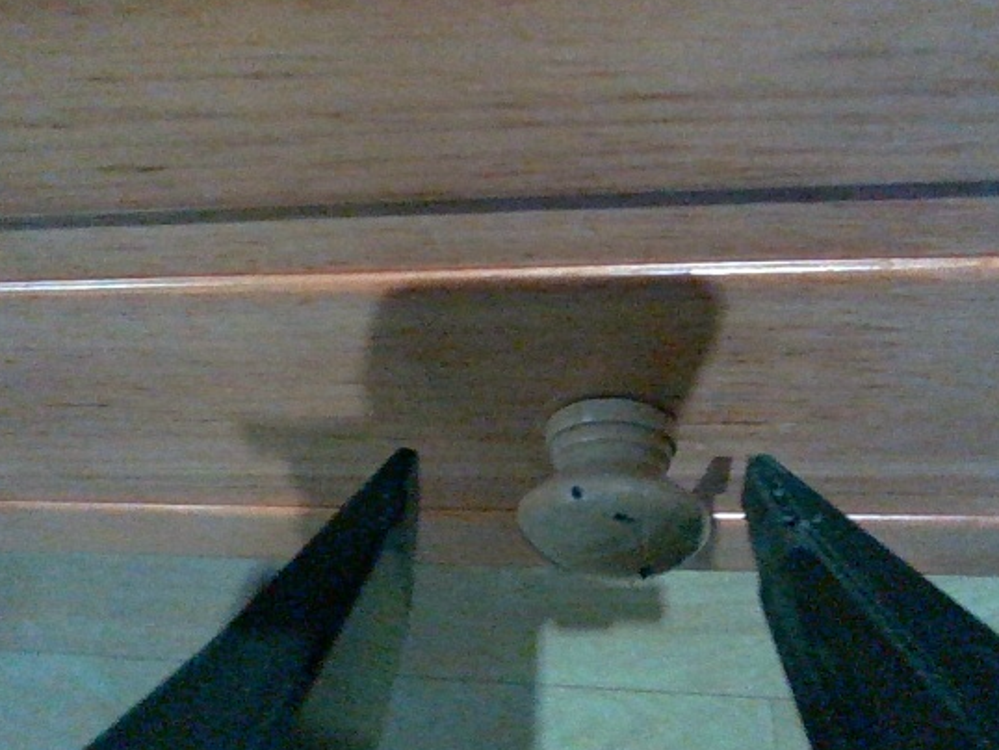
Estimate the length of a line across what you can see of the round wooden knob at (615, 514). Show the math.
Physical size ≈ 2.3 cm
Endpoints: (595, 574), (653, 406)
Apparent size = sqrt((653 - 595)^2 + (574 - 406)^2) = 178 px
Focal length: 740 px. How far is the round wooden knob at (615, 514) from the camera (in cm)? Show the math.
Distance = focal length * physical size / apparent size = 740 * 2.3 / 178 = 9.6 cm
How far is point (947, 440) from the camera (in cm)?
10.6
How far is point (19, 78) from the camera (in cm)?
6.5
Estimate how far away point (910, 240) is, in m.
0.076
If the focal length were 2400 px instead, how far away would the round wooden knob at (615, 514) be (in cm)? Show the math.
Distance = focal length * physical size / apparent size = 2400 * 2.3 / 178 = 31.0 cm
